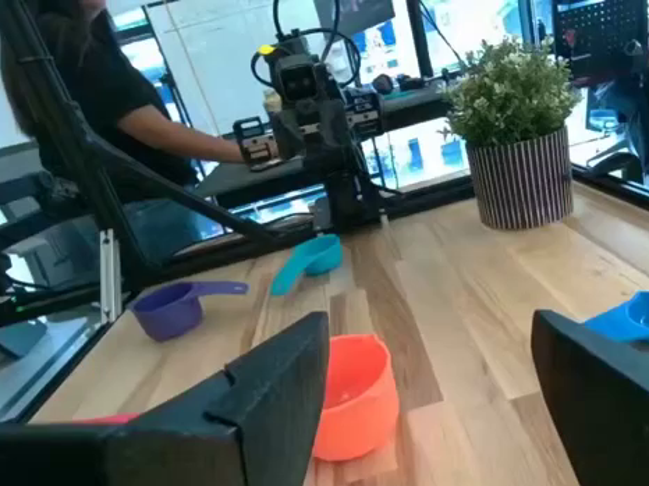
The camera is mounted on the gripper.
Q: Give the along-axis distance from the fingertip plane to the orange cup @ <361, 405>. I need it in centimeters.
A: 14 centimetres
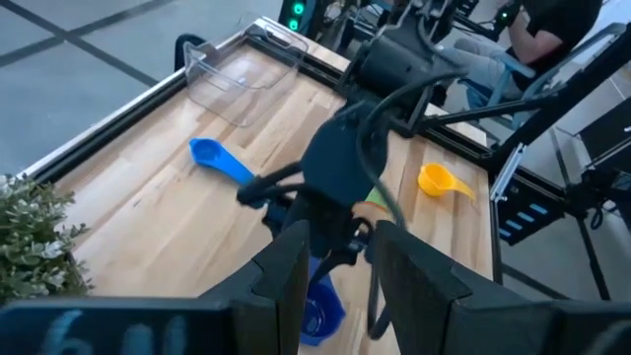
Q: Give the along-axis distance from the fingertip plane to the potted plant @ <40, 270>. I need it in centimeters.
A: 10 centimetres
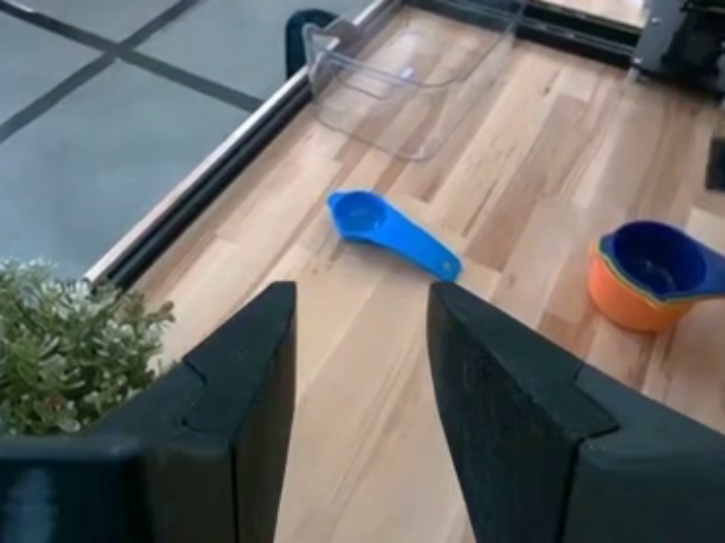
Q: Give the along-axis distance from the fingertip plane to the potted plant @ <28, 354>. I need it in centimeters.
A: 12 centimetres
